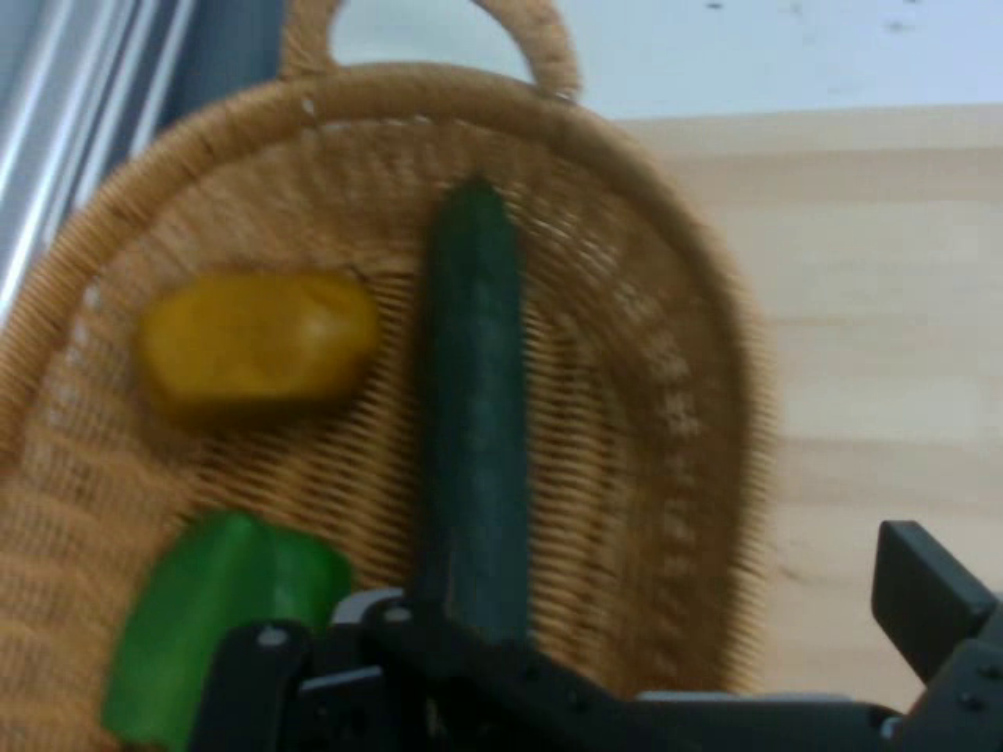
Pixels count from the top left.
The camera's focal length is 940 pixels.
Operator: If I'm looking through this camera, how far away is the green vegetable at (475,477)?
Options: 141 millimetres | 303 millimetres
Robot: 303 millimetres
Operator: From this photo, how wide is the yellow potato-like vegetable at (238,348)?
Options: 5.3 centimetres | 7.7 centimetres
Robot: 5.3 centimetres
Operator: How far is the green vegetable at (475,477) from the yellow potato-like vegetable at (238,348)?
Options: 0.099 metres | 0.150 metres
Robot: 0.099 metres
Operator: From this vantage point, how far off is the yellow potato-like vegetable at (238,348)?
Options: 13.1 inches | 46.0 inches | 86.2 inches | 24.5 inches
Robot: 13.1 inches
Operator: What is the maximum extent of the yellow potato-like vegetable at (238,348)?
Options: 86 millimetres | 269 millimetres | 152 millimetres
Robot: 86 millimetres
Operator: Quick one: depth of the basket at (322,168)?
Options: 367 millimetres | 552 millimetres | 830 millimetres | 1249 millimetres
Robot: 367 millimetres
